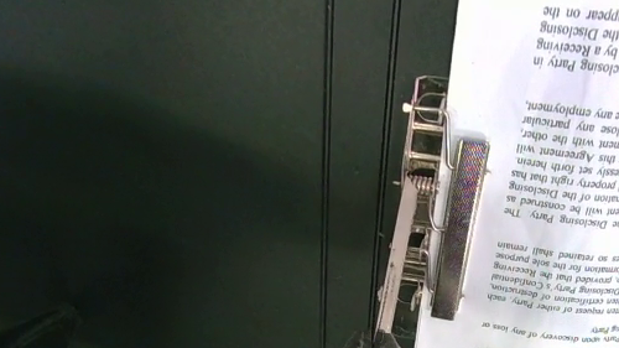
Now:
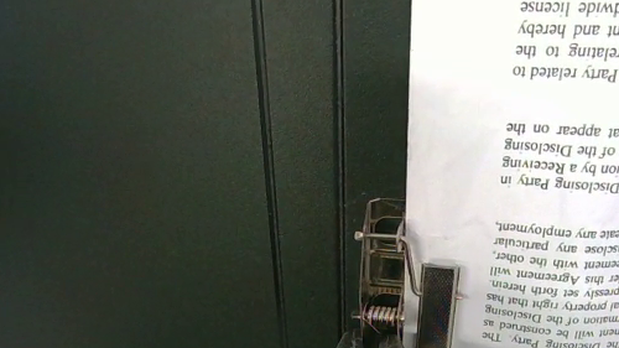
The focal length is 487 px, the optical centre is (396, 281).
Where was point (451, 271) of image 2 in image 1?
moved
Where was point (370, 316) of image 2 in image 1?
moved
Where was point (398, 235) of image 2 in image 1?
moved
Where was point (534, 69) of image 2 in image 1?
out of view
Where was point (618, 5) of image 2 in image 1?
out of view
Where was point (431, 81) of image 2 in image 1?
out of view
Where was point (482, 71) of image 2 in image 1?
out of view
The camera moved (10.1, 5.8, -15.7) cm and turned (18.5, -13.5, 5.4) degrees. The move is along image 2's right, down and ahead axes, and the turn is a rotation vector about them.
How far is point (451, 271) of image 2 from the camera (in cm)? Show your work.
Same point in image 1: it moved, so can't triangulate
Depth by eye ≈ 14.2 cm
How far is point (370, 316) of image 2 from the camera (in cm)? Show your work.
Same point in image 1: it moved, so can't triangulate
Depth by eye ≈ 15.0 cm
